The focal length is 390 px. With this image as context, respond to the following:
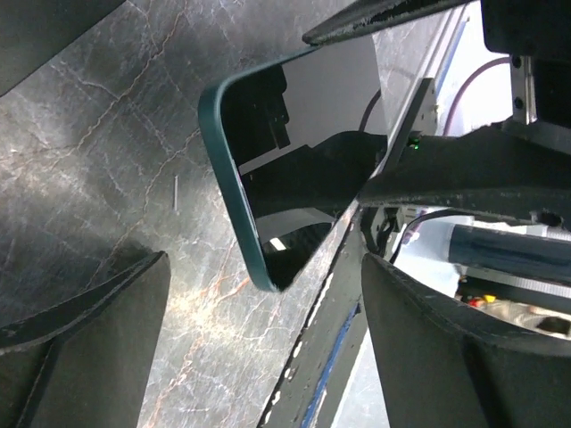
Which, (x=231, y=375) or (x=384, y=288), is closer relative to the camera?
(x=384, y=288)

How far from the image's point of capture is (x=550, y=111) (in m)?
0.18

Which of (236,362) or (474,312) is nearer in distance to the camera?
(474,312)

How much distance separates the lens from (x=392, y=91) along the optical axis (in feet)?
1.11

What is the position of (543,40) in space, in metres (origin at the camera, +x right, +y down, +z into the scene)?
(0.097, -0.066, 0.149)

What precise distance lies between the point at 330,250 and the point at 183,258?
0.475ft

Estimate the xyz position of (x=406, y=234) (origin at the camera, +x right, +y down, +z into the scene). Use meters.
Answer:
(0.131, 0.022, 0.425)

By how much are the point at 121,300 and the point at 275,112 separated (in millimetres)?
73

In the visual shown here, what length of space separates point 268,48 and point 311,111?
0.06 metres

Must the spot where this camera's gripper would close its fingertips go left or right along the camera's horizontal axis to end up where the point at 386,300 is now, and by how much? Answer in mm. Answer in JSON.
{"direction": "right", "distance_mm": 38}

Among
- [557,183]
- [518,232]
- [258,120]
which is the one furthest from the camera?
[518,232]

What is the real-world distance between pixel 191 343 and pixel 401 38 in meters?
0.31

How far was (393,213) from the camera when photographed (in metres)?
0.36

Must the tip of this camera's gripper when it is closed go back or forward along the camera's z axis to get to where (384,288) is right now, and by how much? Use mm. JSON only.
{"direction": "back", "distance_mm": 31}

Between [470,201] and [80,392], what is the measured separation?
0.508 ft

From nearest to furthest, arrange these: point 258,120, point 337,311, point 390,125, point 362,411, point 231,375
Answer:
point 258,120
point 231,375
point 337,311
point 390,125
point 362,411

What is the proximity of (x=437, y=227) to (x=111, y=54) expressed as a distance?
0.54 m

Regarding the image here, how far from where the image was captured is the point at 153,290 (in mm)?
127

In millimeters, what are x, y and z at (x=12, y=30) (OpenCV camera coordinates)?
(-68, -46, 93)

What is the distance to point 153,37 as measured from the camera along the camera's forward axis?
0.13 m

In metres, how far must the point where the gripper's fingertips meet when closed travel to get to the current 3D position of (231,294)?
0.05

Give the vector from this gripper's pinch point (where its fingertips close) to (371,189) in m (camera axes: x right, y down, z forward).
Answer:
(0.050, -0.031, 0.040)

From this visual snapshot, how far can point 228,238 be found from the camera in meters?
0.18

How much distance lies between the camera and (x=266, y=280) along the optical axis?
12.0cm

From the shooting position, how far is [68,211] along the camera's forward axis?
4.56 inches

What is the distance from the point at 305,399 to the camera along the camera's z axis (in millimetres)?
285

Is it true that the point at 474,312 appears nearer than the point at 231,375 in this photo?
Yes
